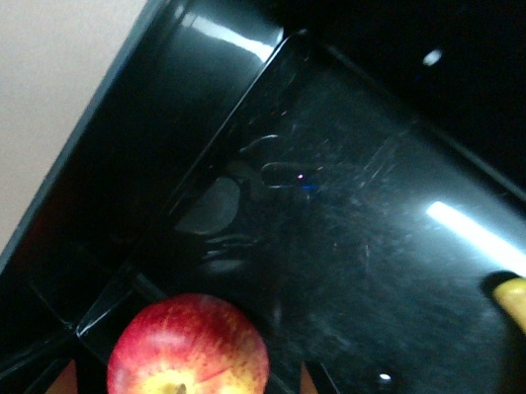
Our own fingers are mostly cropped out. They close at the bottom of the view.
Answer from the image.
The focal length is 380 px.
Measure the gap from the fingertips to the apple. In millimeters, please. 14
